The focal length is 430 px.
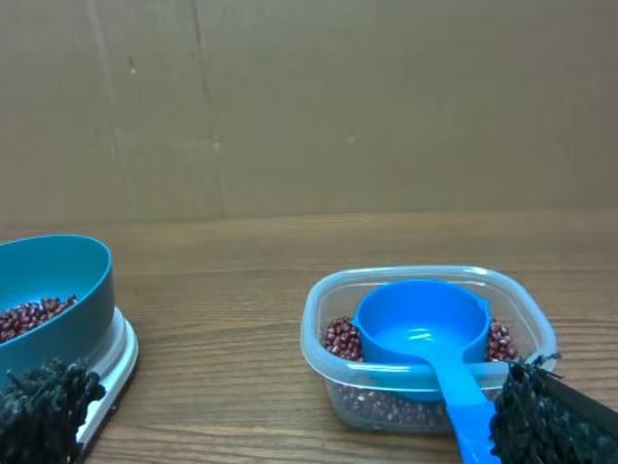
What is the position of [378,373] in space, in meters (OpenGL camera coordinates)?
(0.040, -0.082, -0.248)

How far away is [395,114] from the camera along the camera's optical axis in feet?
1.844

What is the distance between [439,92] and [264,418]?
1.444ft

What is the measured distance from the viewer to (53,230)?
0.652 metres

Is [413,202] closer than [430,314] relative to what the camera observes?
No

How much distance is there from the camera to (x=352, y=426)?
296mm

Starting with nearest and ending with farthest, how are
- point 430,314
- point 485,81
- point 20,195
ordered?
1. point 430,314
2. point 485,81
3. point 20,195

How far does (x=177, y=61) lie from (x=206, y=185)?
0.172 meters

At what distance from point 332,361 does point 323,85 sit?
0.400 metres

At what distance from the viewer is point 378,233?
56.3cm

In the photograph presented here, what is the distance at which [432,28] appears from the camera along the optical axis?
20.28 inches

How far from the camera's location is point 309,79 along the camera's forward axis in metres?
0.551

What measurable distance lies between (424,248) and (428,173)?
12.8cm

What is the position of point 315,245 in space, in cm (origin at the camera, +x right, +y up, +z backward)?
(0.8, -1.8, -54.4)

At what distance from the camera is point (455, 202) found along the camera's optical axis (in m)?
0.609

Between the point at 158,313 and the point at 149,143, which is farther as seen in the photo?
the point at 149,143

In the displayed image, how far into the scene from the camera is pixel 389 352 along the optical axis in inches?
10.24

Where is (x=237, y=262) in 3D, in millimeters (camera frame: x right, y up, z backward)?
(-87, -38, -519)

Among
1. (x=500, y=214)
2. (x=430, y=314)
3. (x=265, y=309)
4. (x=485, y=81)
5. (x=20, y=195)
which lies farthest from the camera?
(x=20, y=195)

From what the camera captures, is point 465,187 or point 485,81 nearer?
point 485,81

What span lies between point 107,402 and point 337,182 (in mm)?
405

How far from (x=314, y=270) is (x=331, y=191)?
0.164 m

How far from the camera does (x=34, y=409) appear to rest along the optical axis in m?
0.075
